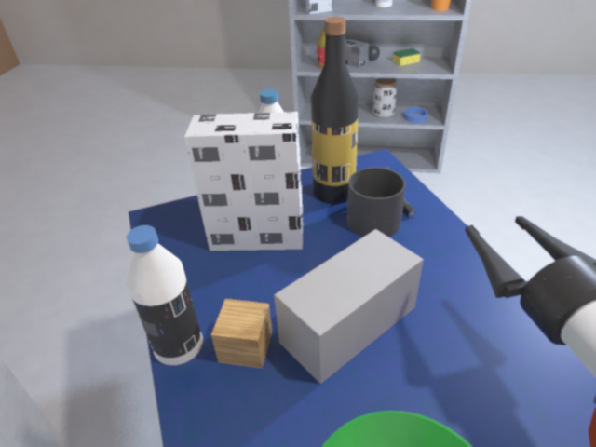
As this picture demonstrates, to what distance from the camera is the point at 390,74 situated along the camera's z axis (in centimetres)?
173.6

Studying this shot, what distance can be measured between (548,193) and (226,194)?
1591mm

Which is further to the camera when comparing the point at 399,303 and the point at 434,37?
the point at 434,37

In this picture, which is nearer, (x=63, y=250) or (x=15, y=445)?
(x=15, y=445)

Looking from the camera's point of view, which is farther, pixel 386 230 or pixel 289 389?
pixel 386 230

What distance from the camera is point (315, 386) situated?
0.552 meters

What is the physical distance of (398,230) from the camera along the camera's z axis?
0.761 metres

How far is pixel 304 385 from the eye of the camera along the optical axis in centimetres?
55.3

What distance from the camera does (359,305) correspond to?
0.524 meters

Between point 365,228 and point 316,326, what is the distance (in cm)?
27.2

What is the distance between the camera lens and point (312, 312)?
519 millimetres

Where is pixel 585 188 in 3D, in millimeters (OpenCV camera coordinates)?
(1139, -138, 1844)

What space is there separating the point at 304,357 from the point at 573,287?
30.0cm

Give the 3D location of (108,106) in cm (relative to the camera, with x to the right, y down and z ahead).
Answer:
(-107.5, -66.3, 263.7)

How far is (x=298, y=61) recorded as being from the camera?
1816mm

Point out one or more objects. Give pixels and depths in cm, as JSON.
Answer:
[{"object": "bottle", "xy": [162, 298], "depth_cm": 50.8}, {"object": "box", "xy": [248, 179], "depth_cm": 65.4}, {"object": "mug", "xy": [372, 209], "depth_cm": 71.0}]

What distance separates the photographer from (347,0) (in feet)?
5.799

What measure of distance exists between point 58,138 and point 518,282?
2.458 meters
